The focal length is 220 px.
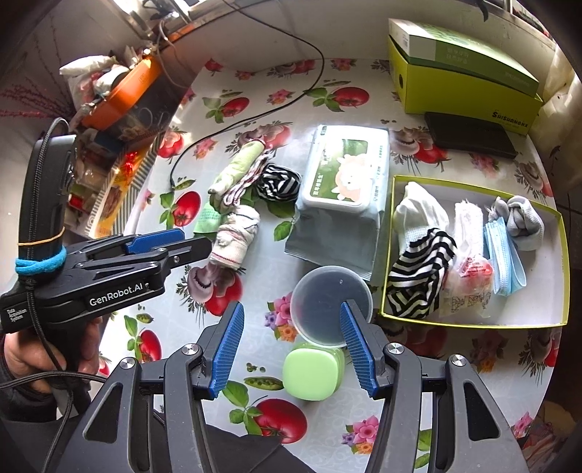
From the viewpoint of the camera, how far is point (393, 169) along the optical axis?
26.2cm

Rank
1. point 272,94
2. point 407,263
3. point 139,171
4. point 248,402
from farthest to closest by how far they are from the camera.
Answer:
point 139,171 > point 272,94 > point 248,402 > point 407,263

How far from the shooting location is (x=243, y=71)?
1.442 ft

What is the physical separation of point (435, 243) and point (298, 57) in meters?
0.496

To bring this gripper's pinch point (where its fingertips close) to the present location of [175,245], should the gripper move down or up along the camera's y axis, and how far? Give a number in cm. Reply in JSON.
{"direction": "up", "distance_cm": 3.8}

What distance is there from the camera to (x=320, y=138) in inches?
9.30

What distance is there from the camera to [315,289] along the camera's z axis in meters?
0.189

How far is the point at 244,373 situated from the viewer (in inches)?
9.56

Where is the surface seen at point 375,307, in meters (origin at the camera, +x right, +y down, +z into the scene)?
(0.091, 0.064, 0.222)

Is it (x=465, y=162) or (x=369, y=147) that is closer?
(x=369, y=147)

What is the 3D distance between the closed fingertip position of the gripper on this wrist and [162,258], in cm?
9.2

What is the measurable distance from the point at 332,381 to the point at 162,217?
1.278 ft

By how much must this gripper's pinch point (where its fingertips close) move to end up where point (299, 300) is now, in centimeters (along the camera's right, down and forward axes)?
(0.7, 1.0, 6.1)

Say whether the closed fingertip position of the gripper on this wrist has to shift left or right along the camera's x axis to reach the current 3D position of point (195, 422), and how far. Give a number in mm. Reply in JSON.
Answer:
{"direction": "left", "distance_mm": 27}

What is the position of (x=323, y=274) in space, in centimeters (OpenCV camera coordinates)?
(2.8, 2.4, 19.0)

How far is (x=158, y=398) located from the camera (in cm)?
26.6

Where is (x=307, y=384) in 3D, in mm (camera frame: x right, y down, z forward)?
(14, 116, 164)

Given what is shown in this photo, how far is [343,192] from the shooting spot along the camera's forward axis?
19.9cm

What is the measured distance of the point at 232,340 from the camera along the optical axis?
0.298ft

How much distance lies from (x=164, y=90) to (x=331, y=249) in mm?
669

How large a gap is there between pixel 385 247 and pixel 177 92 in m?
0.688

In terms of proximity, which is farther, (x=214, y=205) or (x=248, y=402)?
(x=214, y=205)

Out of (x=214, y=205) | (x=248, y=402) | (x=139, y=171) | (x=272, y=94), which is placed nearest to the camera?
(x=248, y=402)

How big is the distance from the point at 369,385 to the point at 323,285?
0.403 feet

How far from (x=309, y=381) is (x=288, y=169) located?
0.254 meters

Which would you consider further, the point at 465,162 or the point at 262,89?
the point at 262,89

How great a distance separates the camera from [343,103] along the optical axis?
0.324 meters
